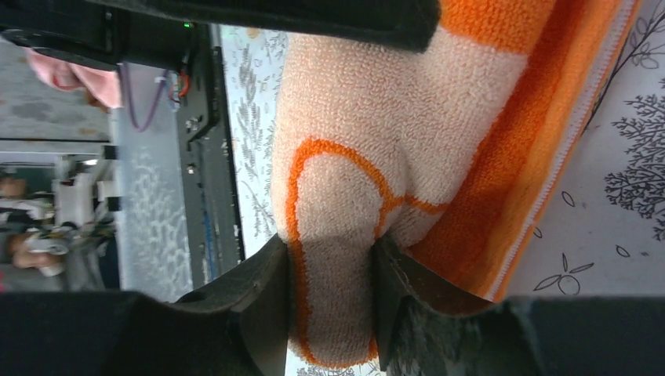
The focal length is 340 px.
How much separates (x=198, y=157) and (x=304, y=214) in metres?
0.28

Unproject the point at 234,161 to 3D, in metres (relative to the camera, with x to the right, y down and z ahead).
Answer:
(-0.088, -0.027, 0.298)

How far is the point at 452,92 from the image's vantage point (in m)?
0.09

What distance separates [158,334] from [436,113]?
0.268 ft

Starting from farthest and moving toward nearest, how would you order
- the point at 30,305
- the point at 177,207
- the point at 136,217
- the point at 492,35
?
the point at 136,217 > the point at 177,207 > the point at 492,35 > the point at 30,305

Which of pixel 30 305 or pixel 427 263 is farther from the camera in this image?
pixel 427 263

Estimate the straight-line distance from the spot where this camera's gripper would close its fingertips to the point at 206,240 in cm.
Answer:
23.0

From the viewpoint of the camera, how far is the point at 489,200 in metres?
0.11

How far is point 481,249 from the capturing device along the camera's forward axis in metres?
0.12

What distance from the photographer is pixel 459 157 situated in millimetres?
101

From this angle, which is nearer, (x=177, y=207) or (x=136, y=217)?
(x=177, y=207)

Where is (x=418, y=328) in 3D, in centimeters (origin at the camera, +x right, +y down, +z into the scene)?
(1.5, 2.5, 6.1)

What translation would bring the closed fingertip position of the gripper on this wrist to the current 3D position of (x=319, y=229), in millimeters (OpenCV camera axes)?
(-4, -6, -46)

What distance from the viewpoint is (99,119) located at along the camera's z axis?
73.00 inches

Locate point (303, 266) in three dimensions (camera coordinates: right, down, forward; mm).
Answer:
(-10, 24, 109)

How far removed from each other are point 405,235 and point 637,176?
70 mm

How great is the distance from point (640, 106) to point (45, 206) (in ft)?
3.83

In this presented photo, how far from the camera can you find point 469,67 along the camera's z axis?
0.09 m

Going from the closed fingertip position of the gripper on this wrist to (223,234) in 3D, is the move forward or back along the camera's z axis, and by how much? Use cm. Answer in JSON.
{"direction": "forward", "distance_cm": 16.6}

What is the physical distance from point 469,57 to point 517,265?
2.97 inches

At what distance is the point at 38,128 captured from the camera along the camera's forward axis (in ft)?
5.74

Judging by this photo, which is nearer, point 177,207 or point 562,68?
point 562,68

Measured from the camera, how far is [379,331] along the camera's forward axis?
0.371ft

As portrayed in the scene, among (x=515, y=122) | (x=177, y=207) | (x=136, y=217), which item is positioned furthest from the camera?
(x=136, y=217)

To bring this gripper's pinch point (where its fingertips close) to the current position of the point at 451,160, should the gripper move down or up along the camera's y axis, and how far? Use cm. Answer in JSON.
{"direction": "up", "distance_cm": 2.7}

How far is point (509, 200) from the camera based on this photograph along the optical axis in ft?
0.36

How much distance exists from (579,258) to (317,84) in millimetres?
100
